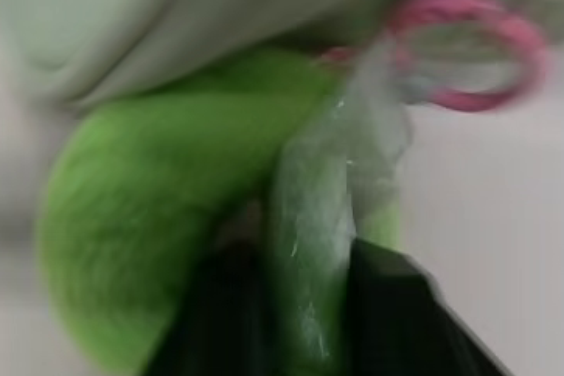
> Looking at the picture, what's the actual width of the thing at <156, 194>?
Maybe 24 mm.
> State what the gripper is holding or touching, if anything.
The gripper's dark fingers are around a piece of crinkled, clear plastic.
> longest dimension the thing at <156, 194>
That's around 47 mm.
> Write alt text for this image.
Blurry close-up of dark gripper fingers at clear plastic, with a curved bright green object behind and a pink loop above.
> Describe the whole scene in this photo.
A blurry close-up shows a bright green, curved, soft-looking object with a strip of clear plastic in front of it, between two dark gripper fingers. A pink ring-shaped loop is at the upper right, and pale grey-green material runs along the top. The background is a plain, pale surface.
